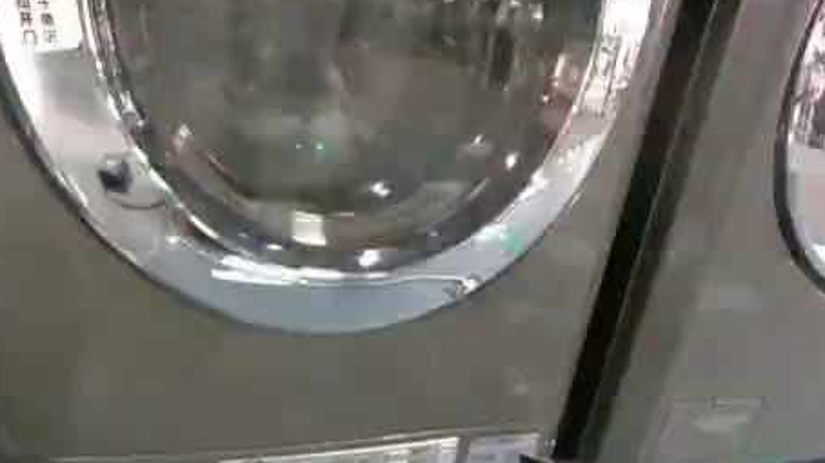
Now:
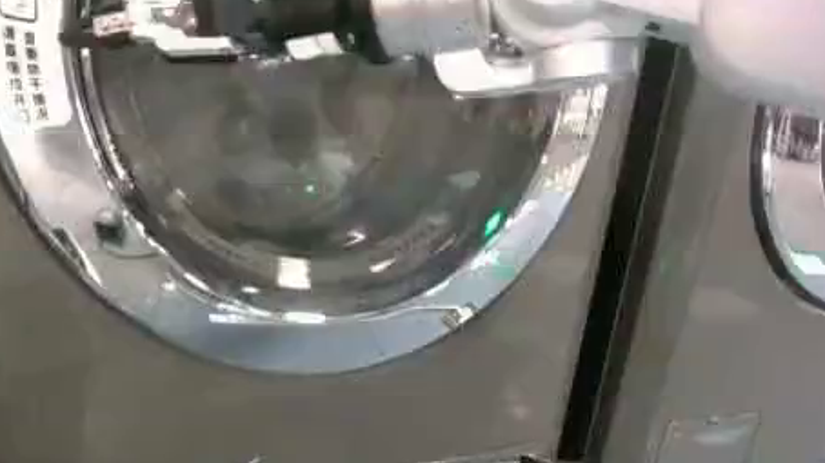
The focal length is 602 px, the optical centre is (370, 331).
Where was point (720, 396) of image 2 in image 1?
[725, 382]
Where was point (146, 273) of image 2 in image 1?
[151, 224]
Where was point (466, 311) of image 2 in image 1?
[471, 283]
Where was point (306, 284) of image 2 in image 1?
[317, 240]
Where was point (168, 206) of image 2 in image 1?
[177, 154]
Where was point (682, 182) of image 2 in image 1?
[704, 159]
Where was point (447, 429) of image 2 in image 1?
[450, 400]
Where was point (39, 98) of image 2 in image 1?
[47, 19]
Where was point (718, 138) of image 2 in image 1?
[745, 115]
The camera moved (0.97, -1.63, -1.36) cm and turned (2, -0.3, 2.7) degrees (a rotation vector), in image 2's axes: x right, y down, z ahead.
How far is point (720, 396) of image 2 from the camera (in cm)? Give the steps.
Match in image 1: (725, 382)
Lens distortion: small
Without the rotation = (725, 382) rotated by (-2, 0.3, -2.7) degrees = (733, 386)
Shift in x = 733 − 720 = 13 px
Pixels from centre = 733 − 370 = 363 px
Depth = (focal length × move right − pixels from centre × move ahead) ÷ shift = (602 × 0.97 − 363 × (-1.36)) ÷ 13 = (583.94 − (-493.68)) ÷ 13 = 1077.62 ÷ 13 = 82.9 cm
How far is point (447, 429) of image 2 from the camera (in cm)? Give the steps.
Match in image 1: (450, 400)
Lens distortion: small
Without the rotation = (450, 400) rotated by (-2, 0.3, -2.7) degrees = (457, 417)
Shift in y = 417 − 429 = -12 px
Pixels from centre = 417 − 331 = 86 px
Depth = (focal length × move down − pixels from centre × move ahead) ÷ shift = (602 × (-1.63) − 86 × (-1.36)) ÷ (-12) = (-981.26 − (-116.96)) ÷ (-12) = -864.3 ÷ (-12) = 72.0 cm
